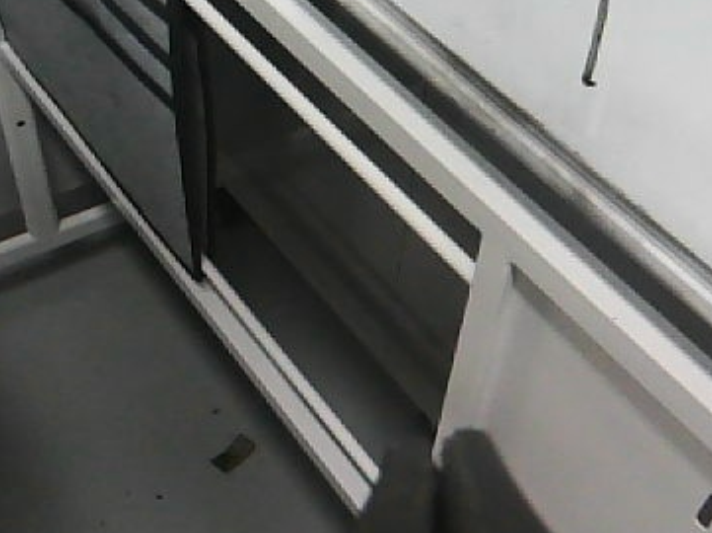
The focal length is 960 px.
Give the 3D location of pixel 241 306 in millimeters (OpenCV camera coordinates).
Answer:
(-92, 33, 799)

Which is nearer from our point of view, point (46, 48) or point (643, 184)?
point (643, 184)

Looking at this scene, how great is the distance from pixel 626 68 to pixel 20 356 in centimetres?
114.6

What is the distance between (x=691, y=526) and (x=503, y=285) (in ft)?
0.440

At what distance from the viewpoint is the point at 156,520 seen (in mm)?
1183

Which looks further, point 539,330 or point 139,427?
point 139,427

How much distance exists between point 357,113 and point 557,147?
5.60 inches

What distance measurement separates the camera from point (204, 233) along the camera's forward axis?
80.2 centimetres

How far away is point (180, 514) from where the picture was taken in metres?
1.189

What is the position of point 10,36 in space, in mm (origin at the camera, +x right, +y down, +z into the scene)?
(-345, -232, 1011)

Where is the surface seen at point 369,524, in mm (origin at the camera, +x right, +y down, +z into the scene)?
(1, 24, 91)

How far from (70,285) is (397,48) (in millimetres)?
1063

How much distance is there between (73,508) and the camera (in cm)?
118.7

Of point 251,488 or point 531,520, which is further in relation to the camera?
point 251,488

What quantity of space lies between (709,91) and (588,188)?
74mm

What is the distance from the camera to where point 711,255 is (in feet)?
1.079

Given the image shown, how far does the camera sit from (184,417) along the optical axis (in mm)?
1278

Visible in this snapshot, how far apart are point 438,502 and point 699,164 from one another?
0.253 metres

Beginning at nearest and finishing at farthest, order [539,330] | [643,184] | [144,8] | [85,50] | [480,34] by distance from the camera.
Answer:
[643,184] → [480,34] → [539,330] → [144,8] → [85,50]

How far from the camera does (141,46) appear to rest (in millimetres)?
704

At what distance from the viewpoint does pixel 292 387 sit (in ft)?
2.514

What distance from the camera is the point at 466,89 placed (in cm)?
40.6

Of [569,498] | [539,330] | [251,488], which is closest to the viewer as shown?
[539,330]
